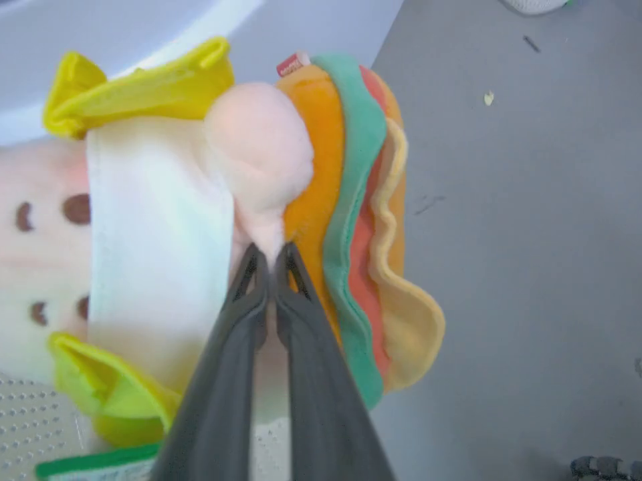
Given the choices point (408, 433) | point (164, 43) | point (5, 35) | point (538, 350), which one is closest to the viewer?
point (5, 35)

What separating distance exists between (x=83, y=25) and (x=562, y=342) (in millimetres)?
702

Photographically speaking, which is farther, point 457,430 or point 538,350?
point 538,350

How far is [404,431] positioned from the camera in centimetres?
42.7

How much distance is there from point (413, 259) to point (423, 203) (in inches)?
4.26

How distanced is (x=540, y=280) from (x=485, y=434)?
282 millimetres

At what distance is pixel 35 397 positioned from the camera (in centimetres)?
26.4

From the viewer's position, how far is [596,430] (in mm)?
496

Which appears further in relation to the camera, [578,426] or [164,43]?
[578,426]

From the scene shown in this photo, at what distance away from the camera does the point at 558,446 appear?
47.1cm

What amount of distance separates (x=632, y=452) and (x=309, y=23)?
701 millimetres

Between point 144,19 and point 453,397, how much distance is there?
0.53m

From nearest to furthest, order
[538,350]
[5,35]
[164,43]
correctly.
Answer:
[5,35]
[164,43]
[538,350]

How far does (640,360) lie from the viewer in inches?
22.12

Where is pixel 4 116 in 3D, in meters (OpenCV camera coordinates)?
(-0.213, -0.084, 0.187)

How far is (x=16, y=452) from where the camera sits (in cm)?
22.4

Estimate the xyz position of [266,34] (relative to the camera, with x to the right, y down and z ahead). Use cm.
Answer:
(-3.7, -14.2, 21.6)

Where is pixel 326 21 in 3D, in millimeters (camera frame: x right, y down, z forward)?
(4, -154, 223)

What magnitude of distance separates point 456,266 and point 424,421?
0.24 metres

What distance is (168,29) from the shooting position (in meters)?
0.20

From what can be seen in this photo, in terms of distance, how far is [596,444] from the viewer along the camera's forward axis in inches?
19.14

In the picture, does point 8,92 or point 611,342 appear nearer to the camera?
point 8,92

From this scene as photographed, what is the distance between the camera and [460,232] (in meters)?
0.58
